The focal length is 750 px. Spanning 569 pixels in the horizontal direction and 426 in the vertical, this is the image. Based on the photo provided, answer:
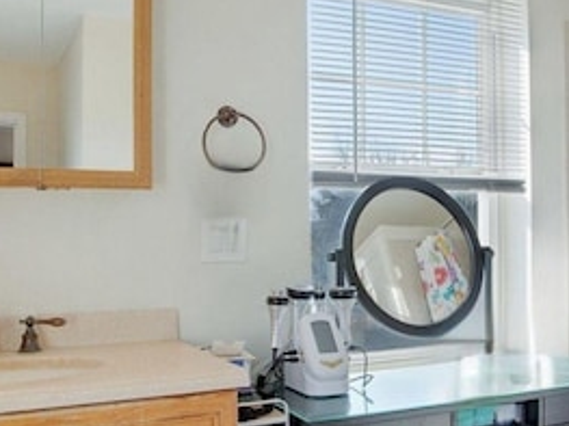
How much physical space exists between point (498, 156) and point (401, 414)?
1.18 metres

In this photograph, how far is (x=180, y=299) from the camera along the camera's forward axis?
2117 millimetres

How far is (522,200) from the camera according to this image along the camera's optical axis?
265cm

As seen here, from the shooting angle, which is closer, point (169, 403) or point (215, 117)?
point (169, 403)

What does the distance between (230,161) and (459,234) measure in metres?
0.84

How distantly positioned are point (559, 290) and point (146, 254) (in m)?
1.49

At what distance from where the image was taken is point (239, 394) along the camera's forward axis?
1.78 metres

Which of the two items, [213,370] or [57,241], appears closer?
[213,370]

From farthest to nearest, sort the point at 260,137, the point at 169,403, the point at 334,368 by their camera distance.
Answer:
1. the point at 260,137
2. the point at 334,368
3. the point at 169,403

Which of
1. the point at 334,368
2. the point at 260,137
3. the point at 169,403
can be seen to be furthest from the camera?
the point at 260,137

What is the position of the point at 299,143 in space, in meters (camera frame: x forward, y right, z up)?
(2.29, 0.05, 0.21)

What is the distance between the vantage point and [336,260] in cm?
230

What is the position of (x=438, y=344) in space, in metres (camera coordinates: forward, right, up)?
(2.49, 0.52, -0.45)

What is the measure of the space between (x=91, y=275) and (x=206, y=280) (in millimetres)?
304

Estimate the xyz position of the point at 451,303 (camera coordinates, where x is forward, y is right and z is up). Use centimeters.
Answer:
(247, 56, -31)

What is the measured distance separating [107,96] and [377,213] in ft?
2.93

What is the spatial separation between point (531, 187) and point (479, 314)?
20.1 inches

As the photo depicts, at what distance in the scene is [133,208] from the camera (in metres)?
2.09

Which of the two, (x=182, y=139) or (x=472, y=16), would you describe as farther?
(x=472, y=16)

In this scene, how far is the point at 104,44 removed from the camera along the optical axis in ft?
6.63

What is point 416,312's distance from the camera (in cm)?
241

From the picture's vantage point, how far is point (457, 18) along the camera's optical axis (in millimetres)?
2571

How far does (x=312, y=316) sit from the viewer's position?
6.26 feet
